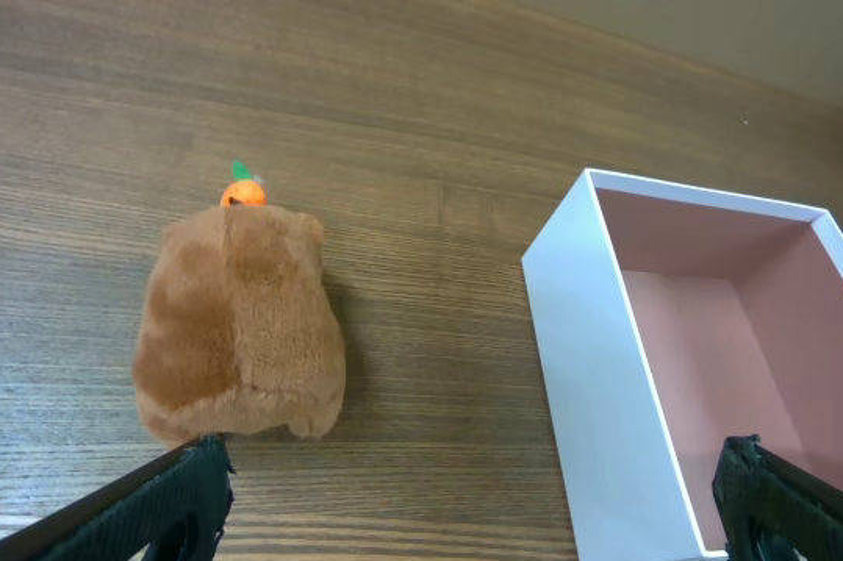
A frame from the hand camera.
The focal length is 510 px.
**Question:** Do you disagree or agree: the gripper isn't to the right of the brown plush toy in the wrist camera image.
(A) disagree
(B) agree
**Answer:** A

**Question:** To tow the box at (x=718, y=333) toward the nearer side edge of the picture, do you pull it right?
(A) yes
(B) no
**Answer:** A

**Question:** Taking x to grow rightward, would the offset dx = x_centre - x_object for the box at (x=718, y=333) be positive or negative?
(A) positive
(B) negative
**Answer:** B

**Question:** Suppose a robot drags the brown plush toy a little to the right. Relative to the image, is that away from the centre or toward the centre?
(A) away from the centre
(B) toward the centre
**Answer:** B

